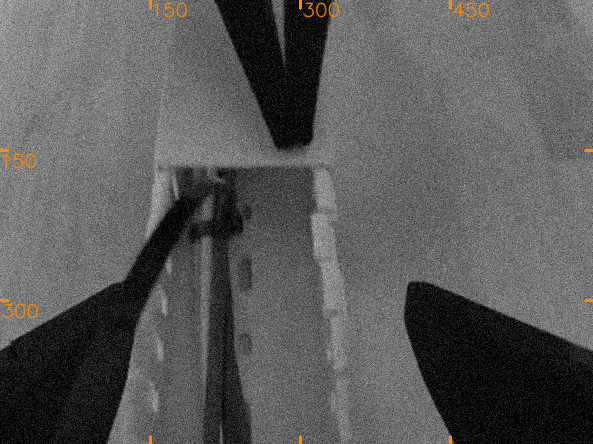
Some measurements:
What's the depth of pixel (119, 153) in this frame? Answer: 19 cm
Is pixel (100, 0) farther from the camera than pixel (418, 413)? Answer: yep
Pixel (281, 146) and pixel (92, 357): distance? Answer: 7 cm
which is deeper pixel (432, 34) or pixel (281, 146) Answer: pixel (432, 34)
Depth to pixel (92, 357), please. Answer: 8 cm
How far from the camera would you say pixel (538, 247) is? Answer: 17 cm
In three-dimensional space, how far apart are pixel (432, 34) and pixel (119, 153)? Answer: 16 cm
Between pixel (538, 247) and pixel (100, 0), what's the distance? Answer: 23 cm
